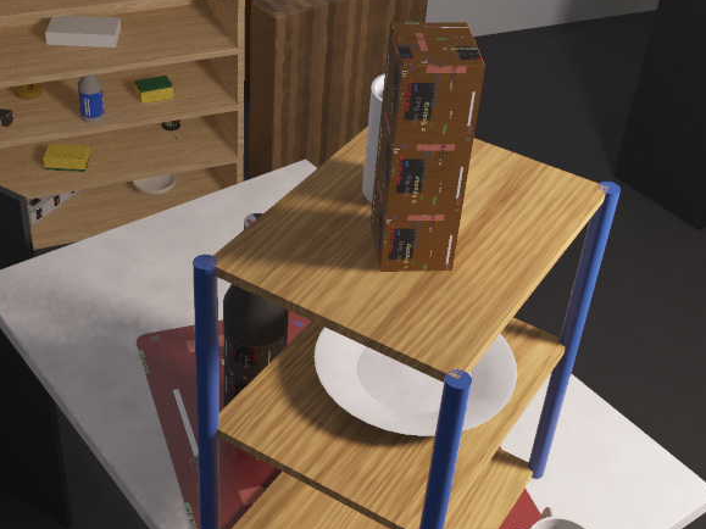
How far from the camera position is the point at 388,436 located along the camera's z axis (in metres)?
1.096

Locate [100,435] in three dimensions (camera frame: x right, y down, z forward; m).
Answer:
(-0.309, 0.210, 1.357)

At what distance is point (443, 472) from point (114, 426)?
57.9cm

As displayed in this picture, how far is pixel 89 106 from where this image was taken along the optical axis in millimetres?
2754

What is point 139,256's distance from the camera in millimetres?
1632

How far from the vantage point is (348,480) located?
1049 mm

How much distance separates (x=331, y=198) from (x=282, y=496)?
0.412 m

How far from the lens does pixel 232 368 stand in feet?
4.316

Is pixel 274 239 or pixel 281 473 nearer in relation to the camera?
pixel 274 239

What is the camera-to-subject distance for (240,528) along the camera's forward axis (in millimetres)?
1248

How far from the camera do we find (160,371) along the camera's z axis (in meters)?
1.448

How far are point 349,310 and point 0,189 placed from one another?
3.276 feet

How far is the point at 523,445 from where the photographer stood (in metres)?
1.395

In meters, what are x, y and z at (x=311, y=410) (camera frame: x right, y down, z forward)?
(-0.042, 0.146, 1.117)

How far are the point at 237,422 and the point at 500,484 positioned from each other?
15.11 inches
